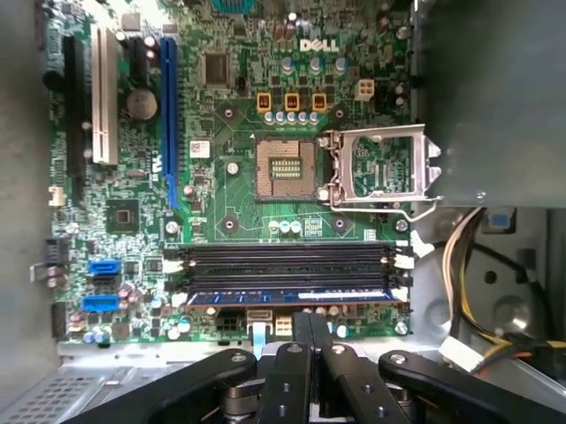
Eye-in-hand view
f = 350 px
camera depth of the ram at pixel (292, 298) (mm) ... 220
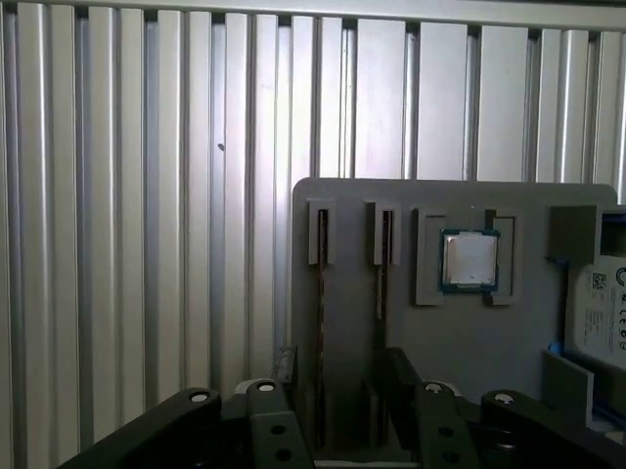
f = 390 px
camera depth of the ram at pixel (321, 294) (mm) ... 225
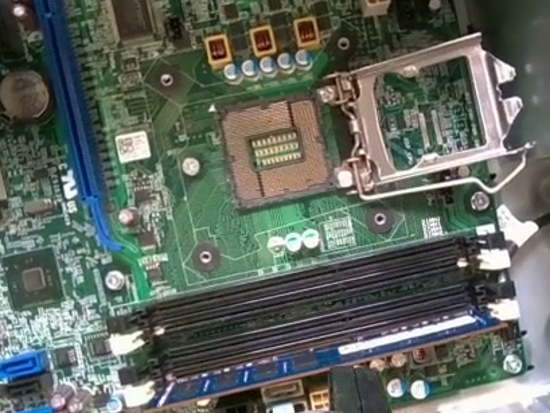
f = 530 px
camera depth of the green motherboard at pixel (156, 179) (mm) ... 226
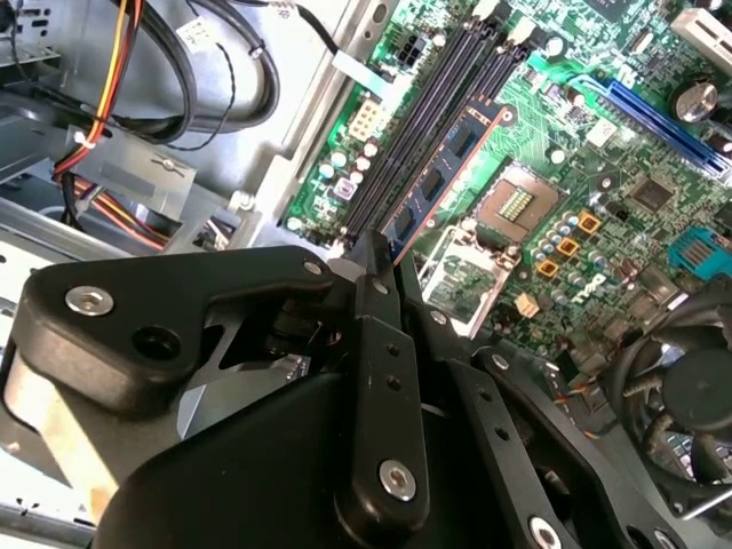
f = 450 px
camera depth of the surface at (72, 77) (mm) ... 249
